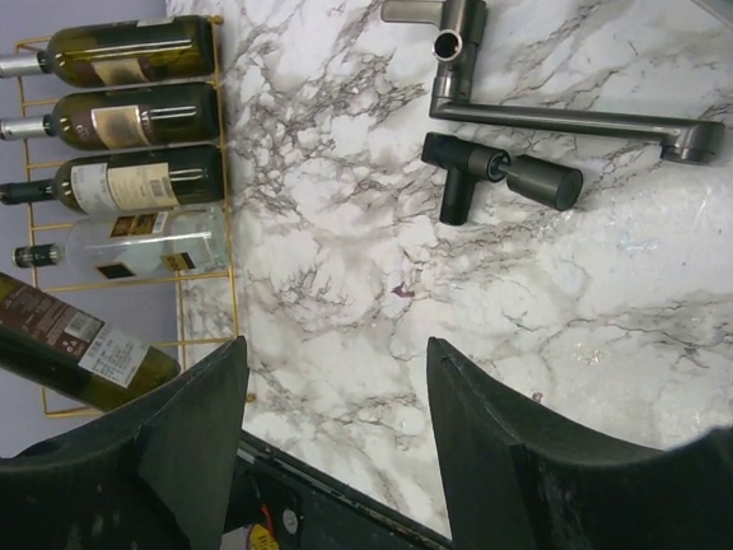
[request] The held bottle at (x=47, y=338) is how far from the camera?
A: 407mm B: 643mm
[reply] A: 407mm
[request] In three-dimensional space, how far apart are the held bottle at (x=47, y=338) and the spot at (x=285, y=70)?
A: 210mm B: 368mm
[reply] B: 368mm
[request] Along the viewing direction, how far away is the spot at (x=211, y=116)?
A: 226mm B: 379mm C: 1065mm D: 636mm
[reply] D: 636mm
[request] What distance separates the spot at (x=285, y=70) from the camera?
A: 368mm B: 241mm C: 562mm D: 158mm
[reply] C: 562mm
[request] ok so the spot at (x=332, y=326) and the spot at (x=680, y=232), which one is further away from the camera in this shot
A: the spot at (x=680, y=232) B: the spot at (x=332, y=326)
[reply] B: the spot at (x=332, y=326)
